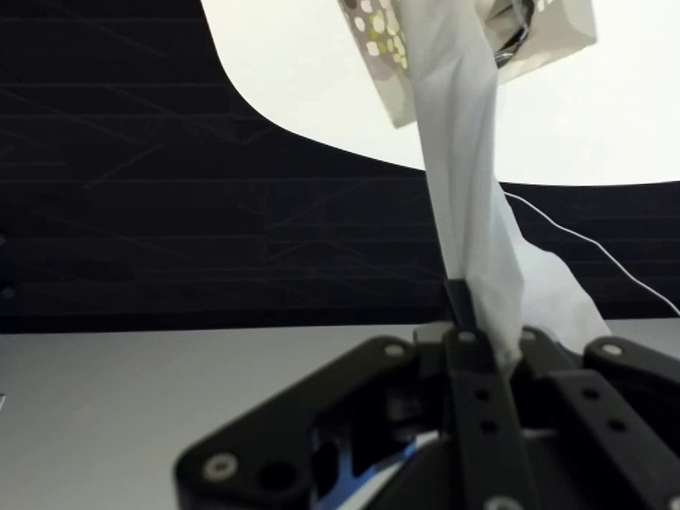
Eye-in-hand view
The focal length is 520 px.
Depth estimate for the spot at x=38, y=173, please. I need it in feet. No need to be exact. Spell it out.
six feet
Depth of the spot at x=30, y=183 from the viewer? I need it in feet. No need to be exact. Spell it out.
six feet
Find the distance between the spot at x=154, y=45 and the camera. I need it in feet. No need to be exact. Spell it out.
five feet
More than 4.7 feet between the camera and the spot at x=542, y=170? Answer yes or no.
no
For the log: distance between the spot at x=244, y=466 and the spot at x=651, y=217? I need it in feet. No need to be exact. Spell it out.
eight feet
